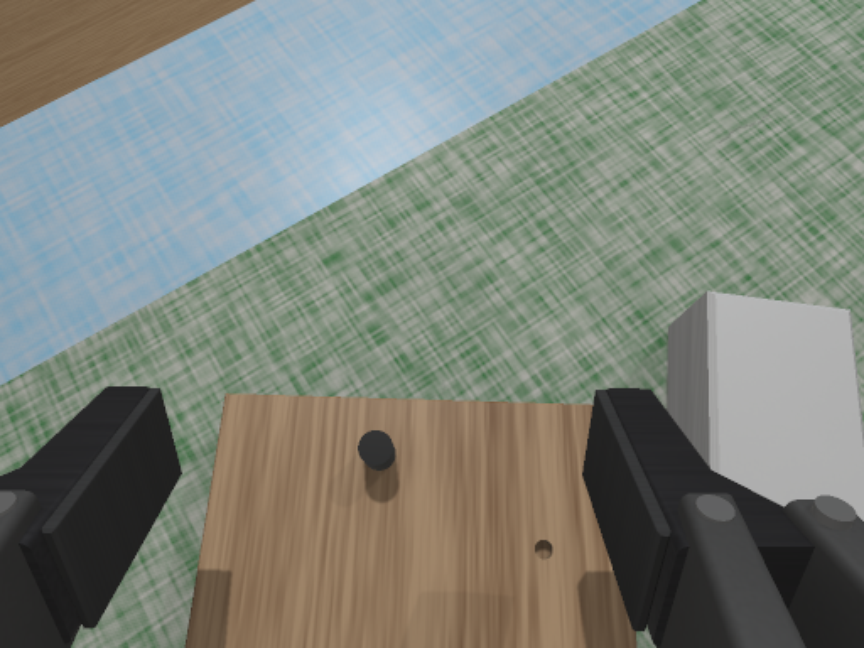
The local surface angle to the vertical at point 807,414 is 90 deg.
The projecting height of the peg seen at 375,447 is 1 cm.
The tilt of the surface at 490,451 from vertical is 90 deg.
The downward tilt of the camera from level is 70 deg.
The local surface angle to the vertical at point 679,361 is 0 deg.
